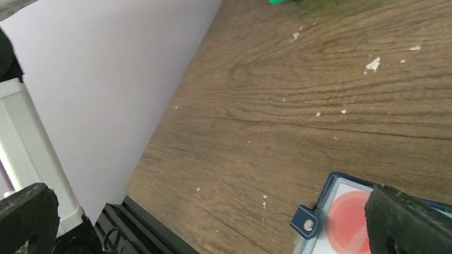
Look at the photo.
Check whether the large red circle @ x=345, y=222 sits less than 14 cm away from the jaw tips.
No
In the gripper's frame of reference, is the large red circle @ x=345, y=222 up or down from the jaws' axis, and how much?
Down by 14.2 cm
